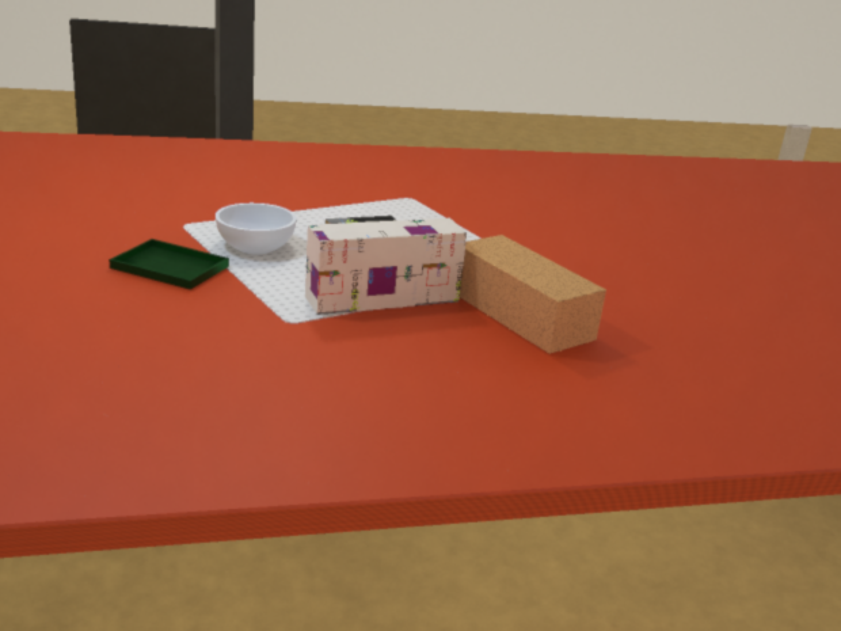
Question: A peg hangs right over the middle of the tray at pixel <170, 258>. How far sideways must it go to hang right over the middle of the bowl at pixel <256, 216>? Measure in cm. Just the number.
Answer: 11.2

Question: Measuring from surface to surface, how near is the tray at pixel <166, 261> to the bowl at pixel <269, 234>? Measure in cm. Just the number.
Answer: 2.5

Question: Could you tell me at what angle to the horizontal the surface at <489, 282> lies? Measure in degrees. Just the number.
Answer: 90

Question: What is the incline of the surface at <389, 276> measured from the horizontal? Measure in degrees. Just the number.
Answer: 90

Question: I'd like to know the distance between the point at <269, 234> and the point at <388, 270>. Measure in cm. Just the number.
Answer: 16.7

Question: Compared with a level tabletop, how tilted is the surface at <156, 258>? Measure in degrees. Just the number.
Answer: 0

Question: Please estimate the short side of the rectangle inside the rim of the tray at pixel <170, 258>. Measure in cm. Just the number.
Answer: 7.0

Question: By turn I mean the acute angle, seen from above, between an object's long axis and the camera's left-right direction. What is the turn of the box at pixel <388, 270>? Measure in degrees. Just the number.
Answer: 22

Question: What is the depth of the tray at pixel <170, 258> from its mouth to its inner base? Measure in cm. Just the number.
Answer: 0.8

